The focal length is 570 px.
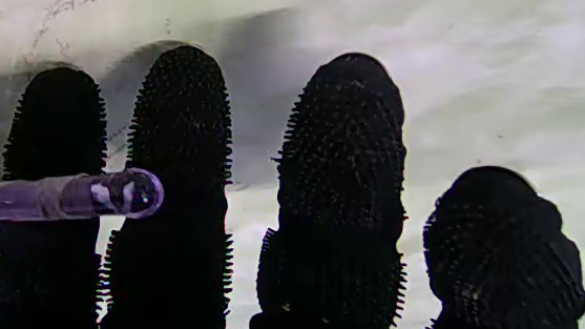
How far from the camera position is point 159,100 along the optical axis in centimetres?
9.4

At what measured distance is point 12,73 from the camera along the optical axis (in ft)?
0.338

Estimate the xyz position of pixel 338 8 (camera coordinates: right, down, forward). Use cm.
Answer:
(0.7, -2.7, 10.6)

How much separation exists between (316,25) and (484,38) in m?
0.033

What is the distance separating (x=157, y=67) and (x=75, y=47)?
0.053ft

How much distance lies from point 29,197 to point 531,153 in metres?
0.133

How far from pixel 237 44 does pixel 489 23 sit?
4.5cm

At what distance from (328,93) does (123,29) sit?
37 mm

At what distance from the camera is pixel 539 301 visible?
8.4 centimetres

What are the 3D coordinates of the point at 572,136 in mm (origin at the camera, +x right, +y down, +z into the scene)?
(66, -7, 166)

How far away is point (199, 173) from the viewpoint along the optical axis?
0.090 m

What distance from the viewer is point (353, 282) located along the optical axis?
0.278ft

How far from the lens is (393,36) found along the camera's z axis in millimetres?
116

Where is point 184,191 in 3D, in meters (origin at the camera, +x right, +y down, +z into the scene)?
(-0.017, 0.004, 0.088)

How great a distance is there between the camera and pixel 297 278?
0.085 metres

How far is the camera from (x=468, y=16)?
0.374 ft

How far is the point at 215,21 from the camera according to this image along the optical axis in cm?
10.2
